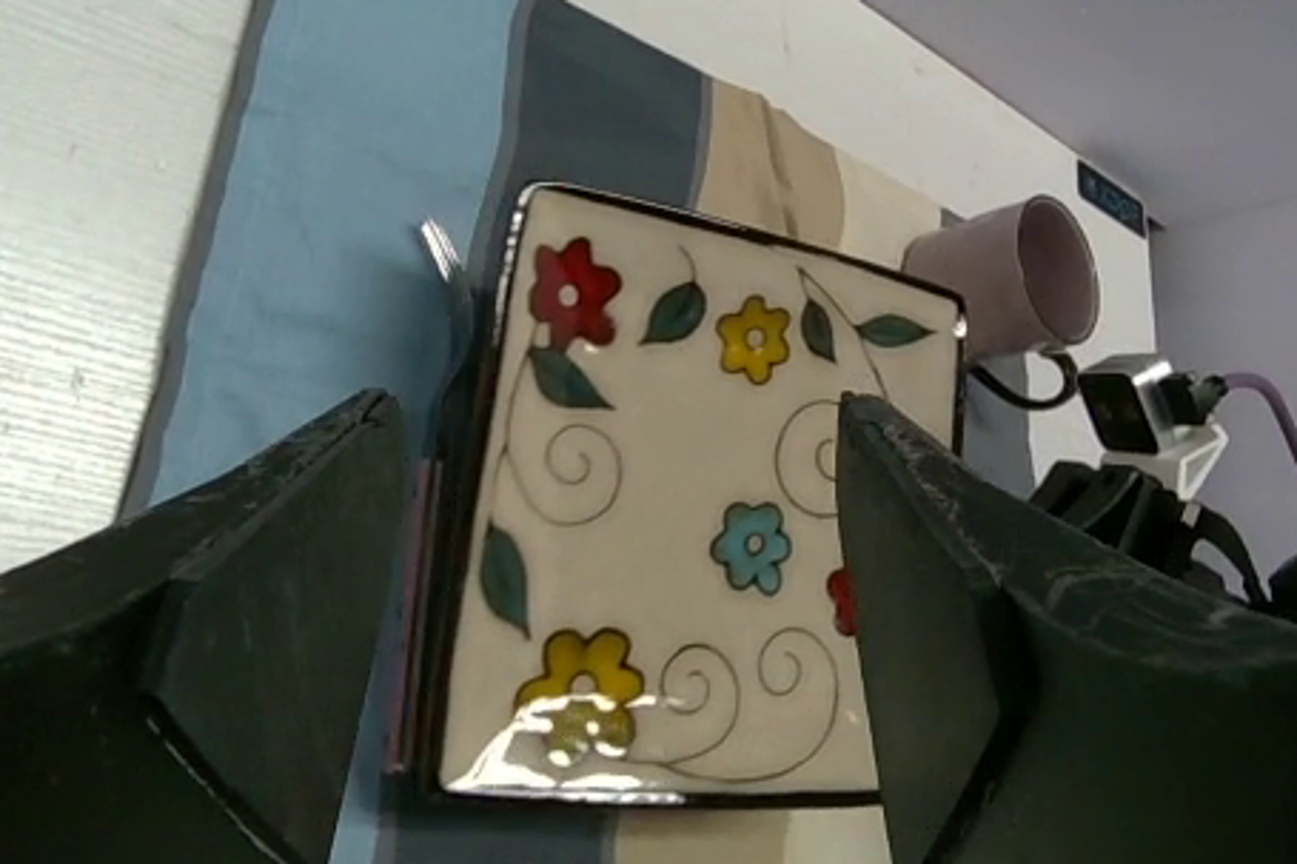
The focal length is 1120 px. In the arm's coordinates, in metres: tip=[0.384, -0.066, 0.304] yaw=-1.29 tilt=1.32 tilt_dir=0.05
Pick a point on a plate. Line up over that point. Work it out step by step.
Plate: pixel (657, 617)
Spot straight below the gripper: (28, 572)
Gap right in the image ≈ 0.186 m
Gap up in the image ≈ -0.008 m
Image right, in the arm's axes = (cos(yaw), sin(yaw)) = (cos(-1.29), sin(-1.29)) = (0.277, -0.961)
Image up, in the arm's axes = (-sin(yaw), cos(yaw)) = (0.961, 0.277)
Move = gap right · image right + gap up · image up = 0.186 · (0.277, -0.961) + (-0.008) · (0.961, 0.277) = (0.044, -0.181) m
New position = tip + move = (0.384, -0.066) + (0.044, -0.181) = (0.428, -0.247) m
Distance to move = √(0.044² + (-0.181)²) = 0.186 m
Lined up before moving (within 0.02 m)? 0.186 ≥ 0.02, so no
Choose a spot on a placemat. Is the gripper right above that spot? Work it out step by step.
Placemat: pixel (414, 84)
Spot straight below the gripper: (28, 572)
Gap right in the image ≈ 0.110 m
Gap up in the image ≈ 0.211 m
Image right, in the arm's axes = (cos(yaw), sin(yaw)) = (cos(-1.29), sin(-1.29)) = (0.277, -0.961)
Image up, in the arm's axes = (-sin(yaw), cos(yaw)) = (0.961, 0.277)
Move = gap right · image right + gap up · image up = 0.110 · (0.277, -0.961) + 0.211 · (0.961, 0.277) = (0.233, -0.047) m
New position = tip + move = (0.384, -0.066) + (0.233, -0.047) = (0.617, -0.113) m
Distance to move = √(0.233² + (-0.047)²) = 0.238 m
Lined up (within 0.02 m)? 0.238 ≥ 0.02, so no
